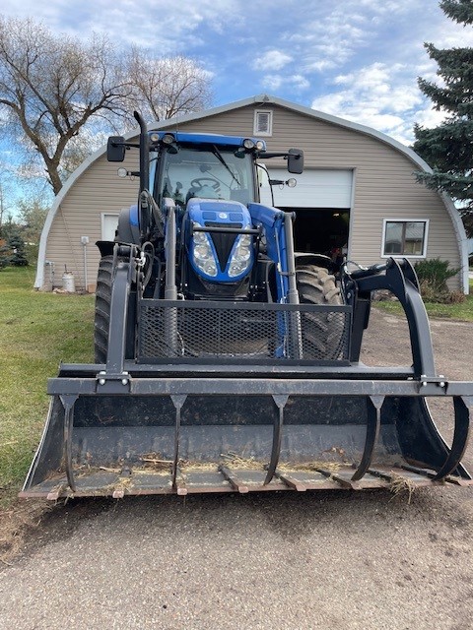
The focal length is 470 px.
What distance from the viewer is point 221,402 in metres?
3.14

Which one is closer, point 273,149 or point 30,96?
point 273,149

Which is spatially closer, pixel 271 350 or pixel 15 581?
pixel 15 581

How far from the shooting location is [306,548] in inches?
98.2

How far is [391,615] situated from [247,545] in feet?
2.50

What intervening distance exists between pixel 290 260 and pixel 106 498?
6.76ft

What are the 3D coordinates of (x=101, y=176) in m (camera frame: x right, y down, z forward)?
(-3.76, -3.84, 13.17)

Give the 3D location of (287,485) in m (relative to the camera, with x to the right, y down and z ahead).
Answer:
(0.28, 0.95, 2.63)

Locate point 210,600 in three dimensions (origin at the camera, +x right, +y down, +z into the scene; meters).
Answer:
(-0.12, 1.26, 2.09)

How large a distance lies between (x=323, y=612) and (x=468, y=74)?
16.2m

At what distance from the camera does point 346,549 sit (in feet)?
8.20

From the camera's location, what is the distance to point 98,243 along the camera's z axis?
17.8 feet

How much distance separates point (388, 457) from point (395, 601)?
1.11 metres

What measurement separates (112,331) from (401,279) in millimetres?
1871

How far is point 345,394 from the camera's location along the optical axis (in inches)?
102

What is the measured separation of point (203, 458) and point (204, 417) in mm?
254

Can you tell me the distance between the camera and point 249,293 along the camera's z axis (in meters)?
3.94

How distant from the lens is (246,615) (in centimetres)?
202

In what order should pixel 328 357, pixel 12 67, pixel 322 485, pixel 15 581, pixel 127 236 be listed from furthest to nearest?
pixel 12 67 > pixel 127 236 > pixel 328 357 > pixel 322 485 > pixel 15 581

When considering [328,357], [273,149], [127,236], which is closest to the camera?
[328,357]

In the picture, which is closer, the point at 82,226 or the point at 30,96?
the point at 82,226

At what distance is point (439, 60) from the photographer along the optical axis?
14.9m

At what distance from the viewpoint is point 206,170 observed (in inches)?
189
